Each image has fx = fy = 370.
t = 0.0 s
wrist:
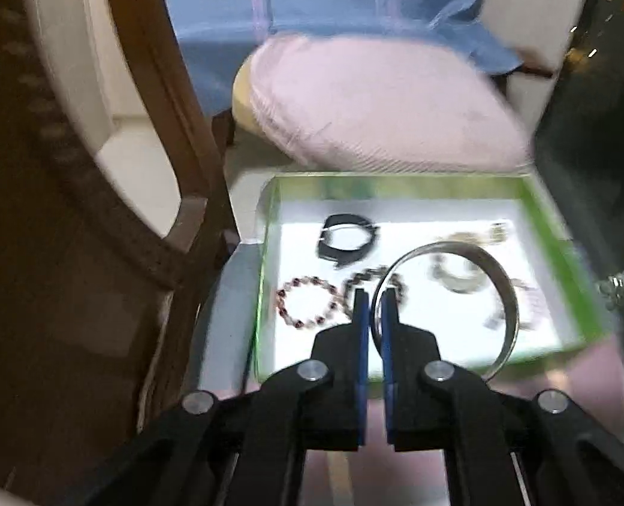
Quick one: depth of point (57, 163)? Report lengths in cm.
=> about 14 centimetres
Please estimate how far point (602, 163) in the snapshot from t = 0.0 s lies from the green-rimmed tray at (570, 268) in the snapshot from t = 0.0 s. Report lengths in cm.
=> about 83 centimetres
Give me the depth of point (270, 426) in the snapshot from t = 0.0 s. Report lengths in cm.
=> about 7 centimetres
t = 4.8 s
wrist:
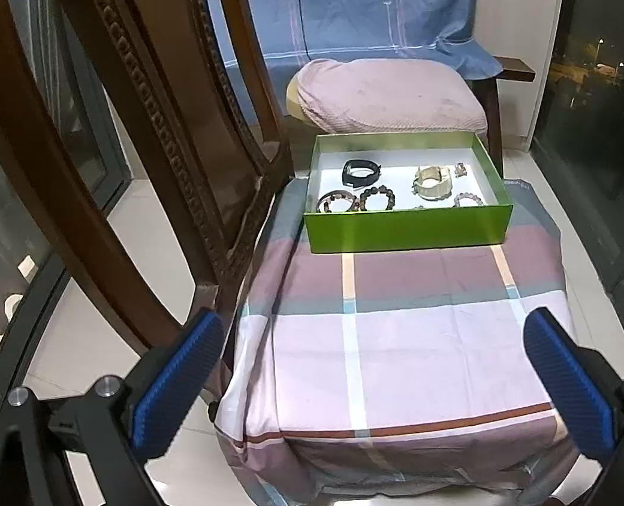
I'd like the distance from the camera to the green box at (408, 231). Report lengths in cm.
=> about 47 centimetres
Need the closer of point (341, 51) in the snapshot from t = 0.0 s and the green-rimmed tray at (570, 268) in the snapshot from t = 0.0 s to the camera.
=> the green-rimmed tray at (570, 268) in the snapshot from t = 0.0 s
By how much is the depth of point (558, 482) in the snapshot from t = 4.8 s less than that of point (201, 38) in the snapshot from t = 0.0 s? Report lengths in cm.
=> 35 centimetres
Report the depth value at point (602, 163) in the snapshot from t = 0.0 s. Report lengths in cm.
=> about 80 centimetres
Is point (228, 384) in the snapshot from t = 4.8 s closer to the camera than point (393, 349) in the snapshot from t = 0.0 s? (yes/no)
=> no
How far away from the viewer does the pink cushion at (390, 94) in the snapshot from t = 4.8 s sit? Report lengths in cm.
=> about 67 centimetres
